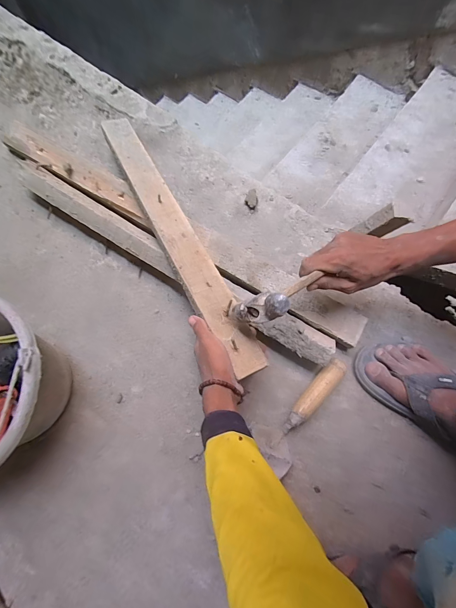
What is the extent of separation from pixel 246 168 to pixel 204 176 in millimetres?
838

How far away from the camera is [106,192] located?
1.843 feet

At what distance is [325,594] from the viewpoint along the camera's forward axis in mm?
202

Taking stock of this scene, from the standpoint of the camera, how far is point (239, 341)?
0.395 meters

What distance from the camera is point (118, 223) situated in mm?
525

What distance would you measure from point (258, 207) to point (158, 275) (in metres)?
0.252

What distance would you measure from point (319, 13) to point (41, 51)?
1.116 m

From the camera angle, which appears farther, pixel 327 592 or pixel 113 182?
pixel 113 182

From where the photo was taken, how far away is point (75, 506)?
0.441 m

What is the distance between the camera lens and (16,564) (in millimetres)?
416

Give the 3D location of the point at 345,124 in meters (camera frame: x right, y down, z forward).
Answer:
(0.488, -0.743, 1.190)

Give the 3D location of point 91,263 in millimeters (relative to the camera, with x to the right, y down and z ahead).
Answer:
(-265, -79, 564)

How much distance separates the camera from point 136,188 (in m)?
0.501

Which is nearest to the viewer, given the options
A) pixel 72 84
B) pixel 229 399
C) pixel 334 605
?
pixel 334 605

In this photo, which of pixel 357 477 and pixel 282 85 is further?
pixel 282 85

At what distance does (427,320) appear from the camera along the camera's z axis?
522mm

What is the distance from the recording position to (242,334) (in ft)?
1.314

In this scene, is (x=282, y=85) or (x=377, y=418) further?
(x=282, y=85)

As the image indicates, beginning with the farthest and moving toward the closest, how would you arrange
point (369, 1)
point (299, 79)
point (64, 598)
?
point (299, 79) > point (369, 1) > point (64, 598)

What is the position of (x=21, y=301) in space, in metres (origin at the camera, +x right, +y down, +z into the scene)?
(-0.384, -0.004, 0.542)

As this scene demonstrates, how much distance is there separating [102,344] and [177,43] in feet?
6.699

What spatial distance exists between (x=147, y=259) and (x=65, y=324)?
19.1cm

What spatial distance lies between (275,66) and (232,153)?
0.500m
